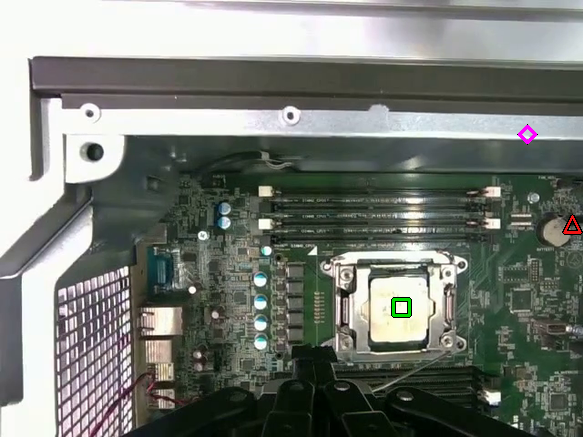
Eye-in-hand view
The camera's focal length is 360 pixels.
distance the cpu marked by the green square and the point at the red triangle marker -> 0.140m
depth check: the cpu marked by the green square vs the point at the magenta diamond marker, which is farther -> The cpu marked by the green square is farther.
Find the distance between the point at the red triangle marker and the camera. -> Roughly 0.255m from the viewpoint.
